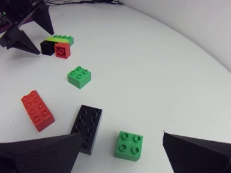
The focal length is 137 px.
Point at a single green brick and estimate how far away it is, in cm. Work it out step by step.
Position in the image: (128, 144)
Edges: (116, 143), (141, 149)
Size in pixels = √((141 - 116)² + (149 - 143)²) = 26 px
Physical size ≈ 3.1 cm
Distance = focal length × physical size / size in pixels = 137 × 3.1 / 26 = 16.3 cm
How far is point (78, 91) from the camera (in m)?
0.230
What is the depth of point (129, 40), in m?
0.388
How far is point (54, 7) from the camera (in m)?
0.625
